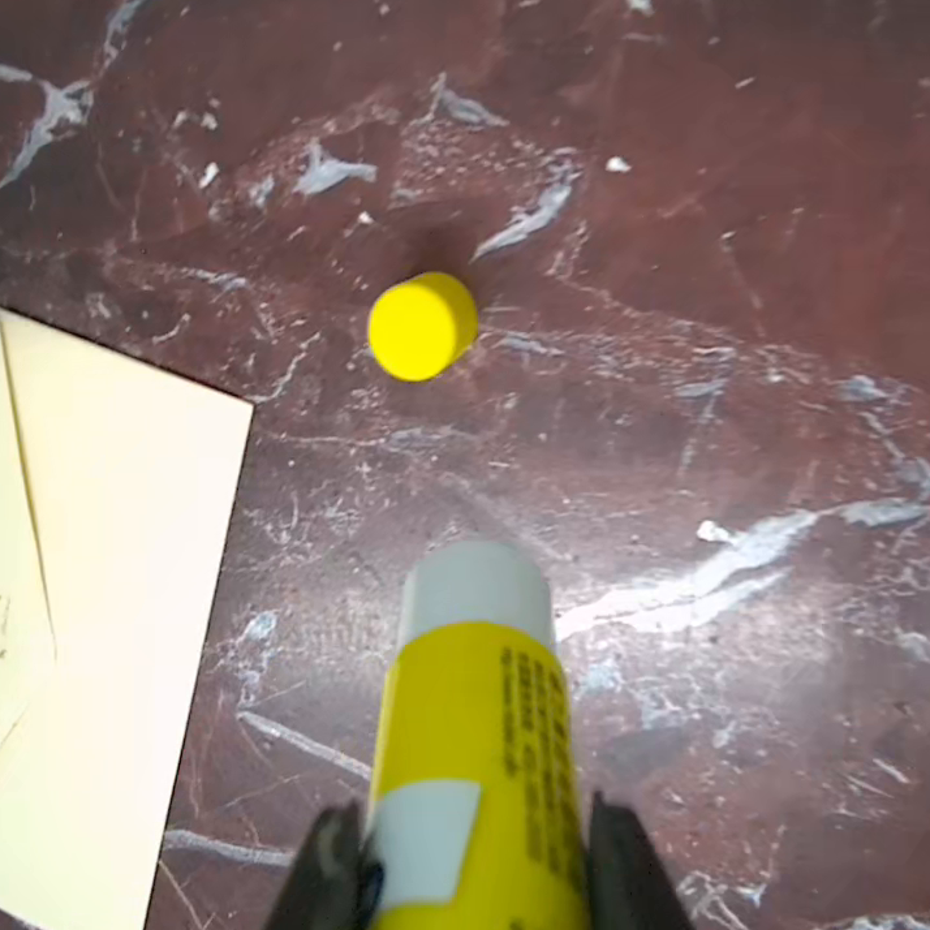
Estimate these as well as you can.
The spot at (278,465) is 0 cm above the work surface.
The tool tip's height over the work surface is 16 cm.
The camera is 24 cm above the work surface.
